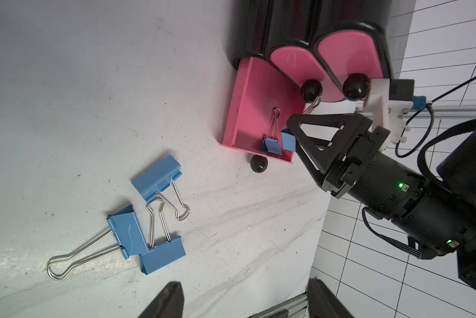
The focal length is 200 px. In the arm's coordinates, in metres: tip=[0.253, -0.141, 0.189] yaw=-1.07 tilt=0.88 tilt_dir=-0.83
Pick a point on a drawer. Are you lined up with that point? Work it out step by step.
Drawer: pixel (250, 101)
Going straight down, the gripper lands at: (109, 196)
Error right in the picture ≈ 0.215 m
Error up in the picture ≈ 0.095 m
Picture right, in the arm's axes = (cos(yaw), sin(yaw)) = (cos(-1.07), sin(-1.07)) = (0.480, -0.877)
Picture up, in the arm's axes = (-sin(yaw), cos(yaw)) = (0.877, 0.480)
Move = error right × picture right + error up × picture up = 0.215 × (0.480, -0.877) + 0.095 × (0.877, 0.480) = (0.187, -0.143) m
Goal = tip + move = (0.253, -0.141) + (0.187, -0.143) = (0.440, -0.284) m
Distance to move = √(0.187² + (-0.143)²) = 0.235 m
Lined up (within 0.02 m)? 0.235 ≥ 0.02, so no
